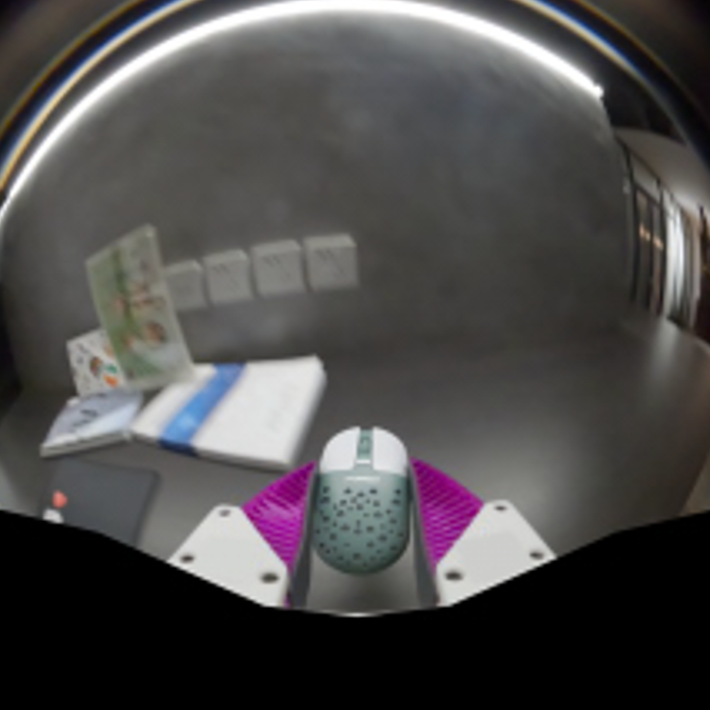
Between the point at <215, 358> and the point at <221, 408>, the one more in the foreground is the point at <221, 408>.
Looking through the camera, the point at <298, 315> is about fifty-seven centimetres away.
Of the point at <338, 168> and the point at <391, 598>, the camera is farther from the point at <338, 168>.
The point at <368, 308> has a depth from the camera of fifty-eight centimetres.
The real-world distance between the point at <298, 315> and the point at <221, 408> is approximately twenty-four centimetres.
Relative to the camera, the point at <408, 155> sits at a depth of forty-five centimetres.
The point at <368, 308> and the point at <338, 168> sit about twenty-eight centimetres from each other.
